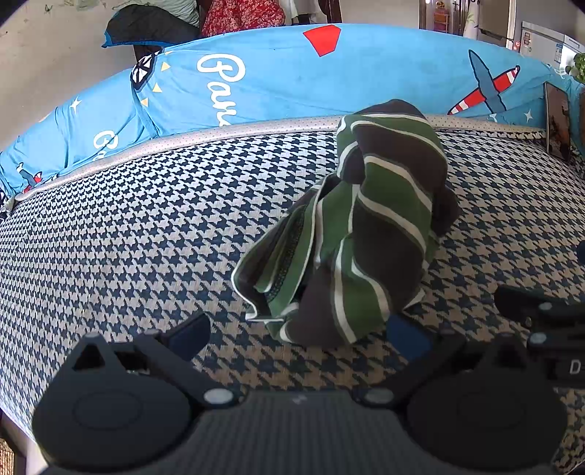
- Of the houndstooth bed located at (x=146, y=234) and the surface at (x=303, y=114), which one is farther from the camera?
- the surface at (x=303, y=114)
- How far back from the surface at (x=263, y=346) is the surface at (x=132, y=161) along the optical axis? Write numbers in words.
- twenty-two centimetres
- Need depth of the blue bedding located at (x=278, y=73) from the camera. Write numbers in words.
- thirty-seven centimetres
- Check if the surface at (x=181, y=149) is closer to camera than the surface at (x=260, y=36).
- no
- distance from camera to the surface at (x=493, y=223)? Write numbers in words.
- twenty-five centimetres
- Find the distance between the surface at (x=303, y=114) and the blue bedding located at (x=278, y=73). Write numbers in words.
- eight centimetres
